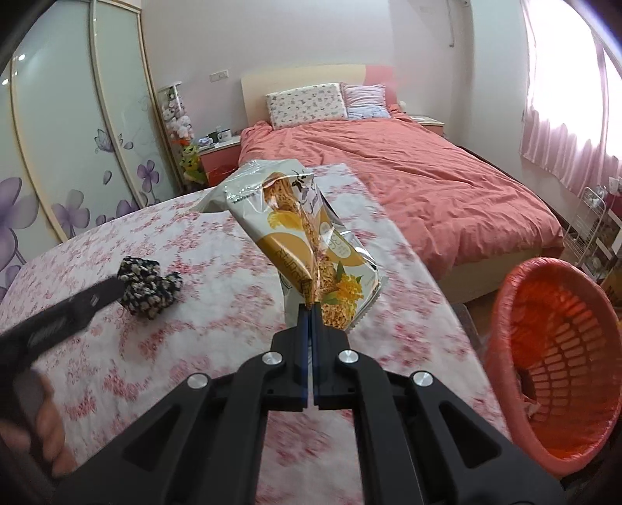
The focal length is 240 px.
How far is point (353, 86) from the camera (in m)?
1.838
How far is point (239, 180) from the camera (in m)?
0.126
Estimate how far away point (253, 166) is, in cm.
14.1
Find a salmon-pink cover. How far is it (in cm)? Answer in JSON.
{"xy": [456, 209], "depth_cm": 70.5}
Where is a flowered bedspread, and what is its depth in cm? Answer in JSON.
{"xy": [212, 258], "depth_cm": 26.4}
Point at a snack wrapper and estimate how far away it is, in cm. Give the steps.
Position in the image: (322, 263)
Endpoints: (237, 170), (358, 320)
Apparent size = √((358 − 237)² + (320 − 170)²) = 193 px
Actual size ≈ 11.6 cm
Distance = focal length × actual size / apparent size = 240 × 11.6 / 193 = 14.4 cm
